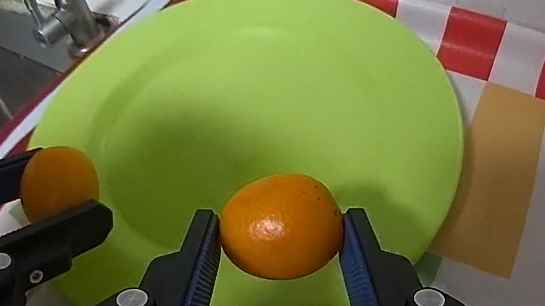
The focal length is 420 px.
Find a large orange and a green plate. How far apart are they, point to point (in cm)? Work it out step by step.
Large orange: pixel (282, 224), depth ≈ 10.7 cm
Green plate: pixel (226, 90), depth ≈ 22.8 cm
Offset across the image ≈ 5.0 cm
Depth offset = 22.8 − 10.7 = 12.1 cm
Total distance = √(offset across the image² + depth offset²) = √(5.0² + 12.1²) = 13.1 cm
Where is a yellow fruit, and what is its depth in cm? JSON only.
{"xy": [60, 179], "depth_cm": 13.8}
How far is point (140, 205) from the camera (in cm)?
18.4
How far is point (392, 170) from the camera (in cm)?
17.1
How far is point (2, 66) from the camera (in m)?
0.338
